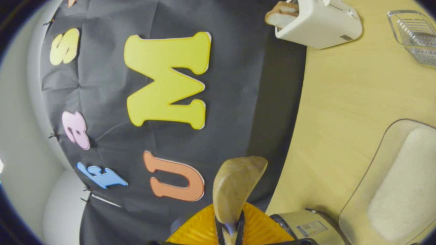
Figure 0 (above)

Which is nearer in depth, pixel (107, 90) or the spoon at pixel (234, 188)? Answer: the spoon at pixel (234, 188)
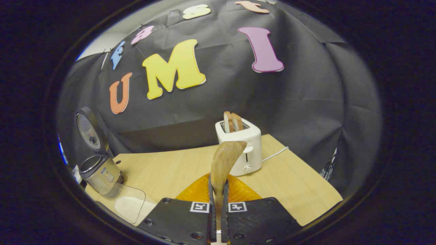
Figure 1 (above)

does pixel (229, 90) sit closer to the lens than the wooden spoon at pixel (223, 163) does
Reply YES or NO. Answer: NO
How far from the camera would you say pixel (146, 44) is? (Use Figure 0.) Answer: 46.3 cm
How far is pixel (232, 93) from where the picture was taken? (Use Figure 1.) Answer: 45.6 cm
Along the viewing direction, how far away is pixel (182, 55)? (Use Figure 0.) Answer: 48.9 cm
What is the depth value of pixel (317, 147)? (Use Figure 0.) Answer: 46.4 cm
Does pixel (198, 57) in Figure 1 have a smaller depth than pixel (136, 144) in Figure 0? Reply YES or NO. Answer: YES
